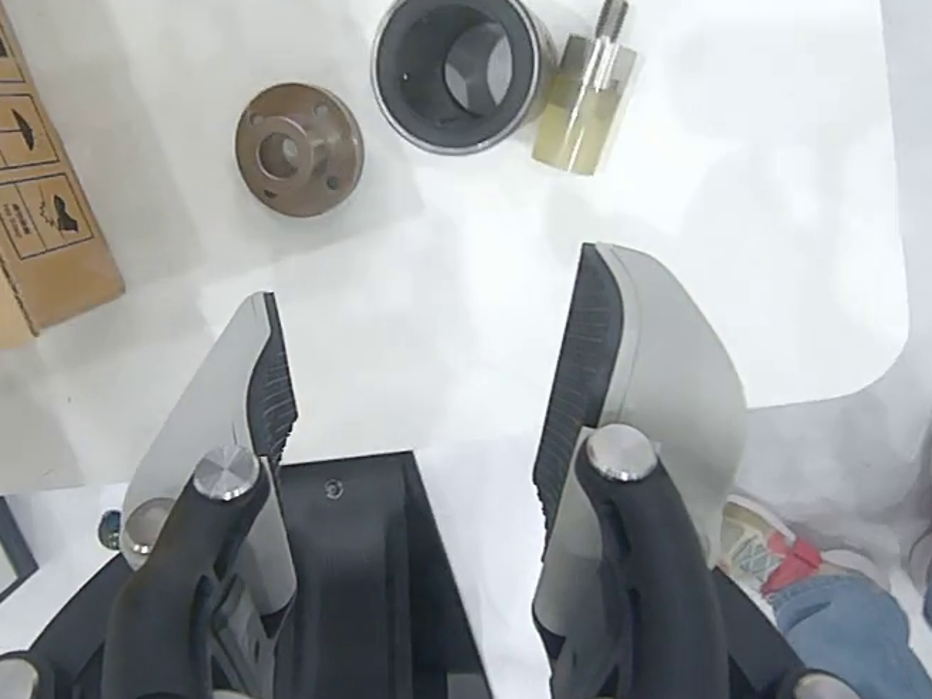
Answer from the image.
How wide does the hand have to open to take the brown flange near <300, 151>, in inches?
2.2 in or so.
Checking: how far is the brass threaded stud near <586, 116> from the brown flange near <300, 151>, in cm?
Straight line: 11.4 cm.
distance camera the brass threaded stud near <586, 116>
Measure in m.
Roughly 0.248 m from the viewpoint.
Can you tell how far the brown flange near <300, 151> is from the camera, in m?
Looks like 0.278 m.
